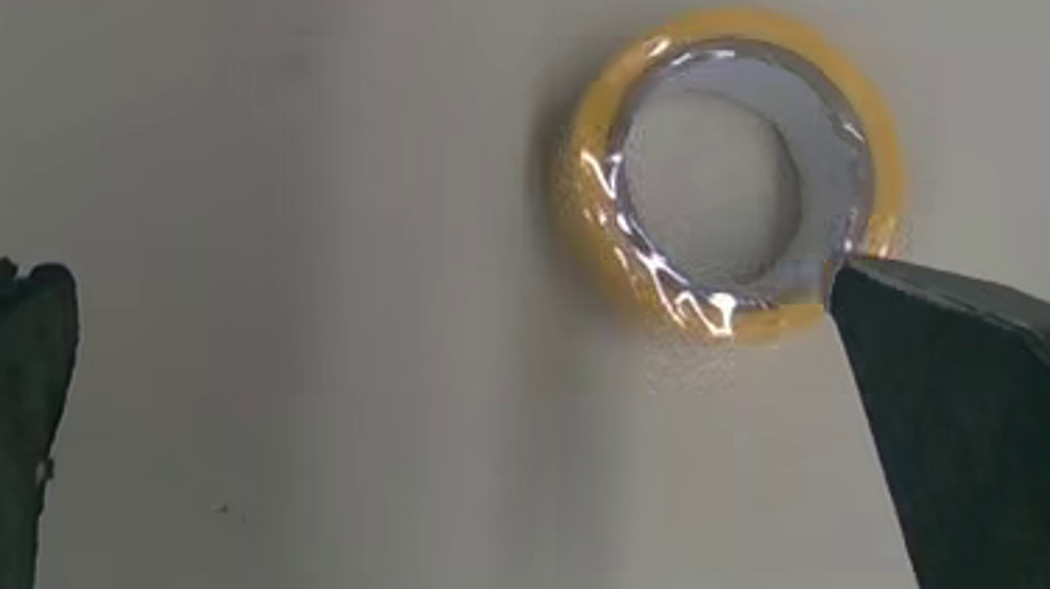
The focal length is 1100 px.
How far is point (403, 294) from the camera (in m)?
0.166
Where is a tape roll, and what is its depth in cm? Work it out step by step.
Pixel: (772, 65)
Edges: (603, 288), (854, 65)
Size in the image = sqrt((854 - 603)^2 + (288 - 65)^2) = 336 px
Actual size ≈ 5.4 cm
Distance = focal length * actual size / size in the image = 1100 * 5.4 / 336 = 17.7 cm
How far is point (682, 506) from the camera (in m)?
0.159
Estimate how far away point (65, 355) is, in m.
0.098
